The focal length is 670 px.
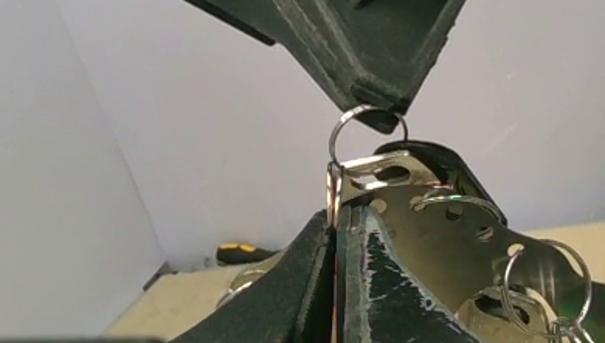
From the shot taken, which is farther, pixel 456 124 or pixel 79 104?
pixel 79 104

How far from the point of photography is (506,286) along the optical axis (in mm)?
157

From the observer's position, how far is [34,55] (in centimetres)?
90.0

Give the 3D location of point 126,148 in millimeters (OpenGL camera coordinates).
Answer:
(-254, 36, -1012)

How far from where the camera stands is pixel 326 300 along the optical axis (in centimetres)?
11.2

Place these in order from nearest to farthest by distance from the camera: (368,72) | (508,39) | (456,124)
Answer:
(368,72)
(508,39)
(456,124)

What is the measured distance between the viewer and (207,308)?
86.5cm

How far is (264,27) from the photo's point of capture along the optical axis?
0.591ft

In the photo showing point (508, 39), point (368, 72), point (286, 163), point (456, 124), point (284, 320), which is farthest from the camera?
point (286, 163)

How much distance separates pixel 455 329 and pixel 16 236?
0.843 m

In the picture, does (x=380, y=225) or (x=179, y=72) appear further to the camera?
(x=179, y=72)

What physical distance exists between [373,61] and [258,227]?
2.771 feet

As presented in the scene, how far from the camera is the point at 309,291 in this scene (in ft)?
0.337

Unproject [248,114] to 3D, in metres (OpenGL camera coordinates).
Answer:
(-0.069, 0.078, -0.900)

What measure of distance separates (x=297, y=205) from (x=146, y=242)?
0.251 m

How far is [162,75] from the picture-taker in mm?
928

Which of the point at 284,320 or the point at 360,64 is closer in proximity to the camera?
the point at 284,320

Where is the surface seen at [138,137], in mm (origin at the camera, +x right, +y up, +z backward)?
(-232, 51, -994)

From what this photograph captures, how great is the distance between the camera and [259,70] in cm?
86.3

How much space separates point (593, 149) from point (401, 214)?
0.660m

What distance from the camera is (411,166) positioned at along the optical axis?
6.14 inches

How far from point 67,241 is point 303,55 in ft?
2.691

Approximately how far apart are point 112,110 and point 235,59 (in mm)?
226
